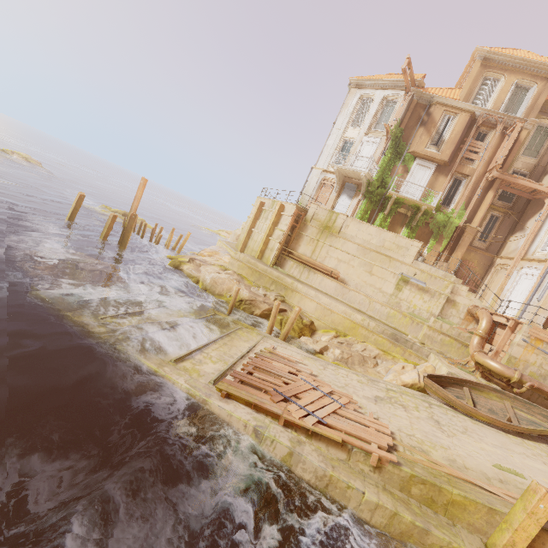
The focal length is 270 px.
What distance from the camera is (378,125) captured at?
24078 mm

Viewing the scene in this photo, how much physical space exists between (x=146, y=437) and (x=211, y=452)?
168cm

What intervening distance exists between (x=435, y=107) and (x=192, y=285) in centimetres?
2322

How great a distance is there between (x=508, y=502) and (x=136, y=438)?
938 cm

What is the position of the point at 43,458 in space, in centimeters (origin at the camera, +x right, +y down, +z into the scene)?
(-474, 379, 562)

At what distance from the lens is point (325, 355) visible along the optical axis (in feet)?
50.4

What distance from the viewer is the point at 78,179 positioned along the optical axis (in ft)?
185

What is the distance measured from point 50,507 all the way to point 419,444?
9.22m

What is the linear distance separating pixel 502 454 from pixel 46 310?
1612 centimetres

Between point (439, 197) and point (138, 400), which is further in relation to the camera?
point (439, 197)

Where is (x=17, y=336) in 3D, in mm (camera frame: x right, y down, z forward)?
(-8065, 1952, 8617)

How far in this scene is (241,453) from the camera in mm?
7469

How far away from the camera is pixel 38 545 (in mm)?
4371

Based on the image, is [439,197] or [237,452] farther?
[439,197]

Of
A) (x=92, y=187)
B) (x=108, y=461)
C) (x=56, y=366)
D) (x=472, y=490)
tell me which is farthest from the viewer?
(x=92, y=187)

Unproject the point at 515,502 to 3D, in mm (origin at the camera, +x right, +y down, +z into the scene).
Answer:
(6000, 5661, 6797)

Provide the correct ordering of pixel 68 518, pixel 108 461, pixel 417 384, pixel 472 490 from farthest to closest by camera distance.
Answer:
pixel 417 384, pixel 472 490, pixel 108 461, pixel 68 518

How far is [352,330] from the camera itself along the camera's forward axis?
16797mm

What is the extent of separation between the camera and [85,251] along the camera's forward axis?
18.3 metres

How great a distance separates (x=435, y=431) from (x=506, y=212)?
21.1 meters

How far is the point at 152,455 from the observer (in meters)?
6.58

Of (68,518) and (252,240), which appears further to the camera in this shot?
(252,240)

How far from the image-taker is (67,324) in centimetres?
923
